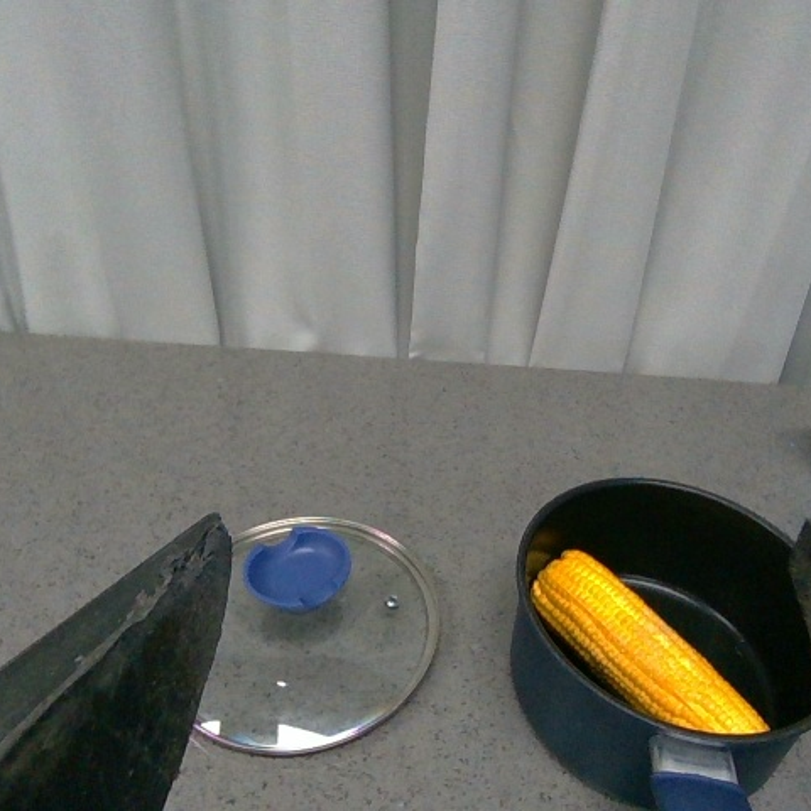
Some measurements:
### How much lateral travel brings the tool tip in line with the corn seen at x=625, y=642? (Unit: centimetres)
Around 8.7 centimetres to the right.

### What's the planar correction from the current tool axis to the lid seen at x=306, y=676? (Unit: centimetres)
Go 8.9 centimetres to the left and 25.7 centimetres down.

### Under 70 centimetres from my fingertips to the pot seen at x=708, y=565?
Yes.

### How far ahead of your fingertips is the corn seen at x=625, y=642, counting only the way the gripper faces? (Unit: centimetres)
Around 17.0 centimetres forward.

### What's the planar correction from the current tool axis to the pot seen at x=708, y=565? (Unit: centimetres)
To line the gripper up with the pot seen at x=708, y=565 in its own frame, it should move 15.8 centimetres to the right and 22.8 centimetres down.

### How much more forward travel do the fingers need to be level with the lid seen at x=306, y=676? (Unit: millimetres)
182 millimetres from the fingertips.

